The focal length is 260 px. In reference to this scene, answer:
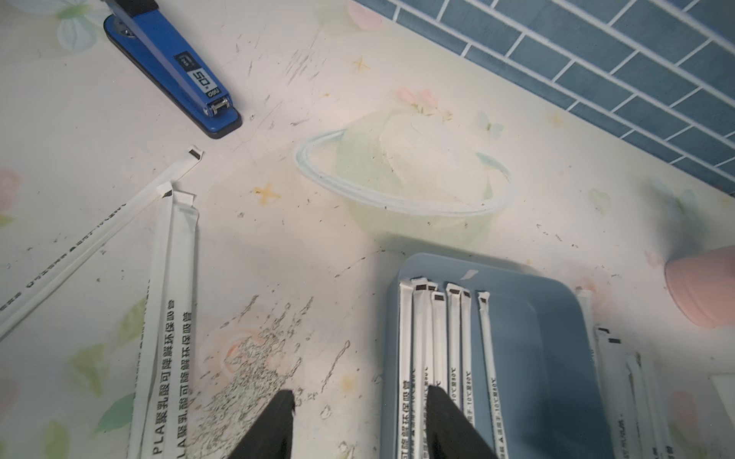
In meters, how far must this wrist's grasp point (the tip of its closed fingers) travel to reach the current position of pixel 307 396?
0.12

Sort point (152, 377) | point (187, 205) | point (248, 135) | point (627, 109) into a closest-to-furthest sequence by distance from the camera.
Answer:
point (152, 377)
point (187, 205)
point (248, 135)
point (627, 109)

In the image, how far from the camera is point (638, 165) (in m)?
0.44

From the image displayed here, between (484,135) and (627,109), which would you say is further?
(627,109)

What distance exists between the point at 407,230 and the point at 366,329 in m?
0.10

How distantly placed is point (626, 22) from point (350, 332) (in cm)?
52.8

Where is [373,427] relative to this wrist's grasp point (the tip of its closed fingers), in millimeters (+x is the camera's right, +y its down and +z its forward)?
(11, 81, 104)

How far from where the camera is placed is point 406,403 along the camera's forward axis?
20.4 centimetres

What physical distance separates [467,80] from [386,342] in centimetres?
38.1

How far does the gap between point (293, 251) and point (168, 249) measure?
0.09 meters

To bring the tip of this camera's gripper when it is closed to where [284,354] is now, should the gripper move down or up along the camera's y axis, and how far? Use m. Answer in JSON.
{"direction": "down", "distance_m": 0.029}

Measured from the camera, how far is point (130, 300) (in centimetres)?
18.5

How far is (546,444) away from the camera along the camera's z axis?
230 millimetres

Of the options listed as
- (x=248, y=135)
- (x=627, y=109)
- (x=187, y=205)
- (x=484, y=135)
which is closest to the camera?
(x=187, y=205)

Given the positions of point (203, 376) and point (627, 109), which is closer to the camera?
point (203, 376)

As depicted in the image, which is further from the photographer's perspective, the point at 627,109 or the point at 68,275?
the point at 627,109

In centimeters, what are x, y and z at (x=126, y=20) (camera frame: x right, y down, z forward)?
(-19.1, -17.4, 21.2)

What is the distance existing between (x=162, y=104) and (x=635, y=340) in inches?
22.19

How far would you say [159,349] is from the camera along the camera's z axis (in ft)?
0.59

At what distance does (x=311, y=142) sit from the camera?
0.891 feet

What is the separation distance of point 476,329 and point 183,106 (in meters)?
0.34

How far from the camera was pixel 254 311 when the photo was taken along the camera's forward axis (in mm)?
204

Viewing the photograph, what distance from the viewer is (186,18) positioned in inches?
11.08

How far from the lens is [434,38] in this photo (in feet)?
1.36

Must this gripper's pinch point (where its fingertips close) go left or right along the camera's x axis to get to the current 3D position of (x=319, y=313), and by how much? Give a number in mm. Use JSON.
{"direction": "left", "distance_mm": 34}

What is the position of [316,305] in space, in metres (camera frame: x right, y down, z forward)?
(-0.036, 0.048, 0.219)

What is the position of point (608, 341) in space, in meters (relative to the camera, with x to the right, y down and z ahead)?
(0.273, 0.098, 0.280)
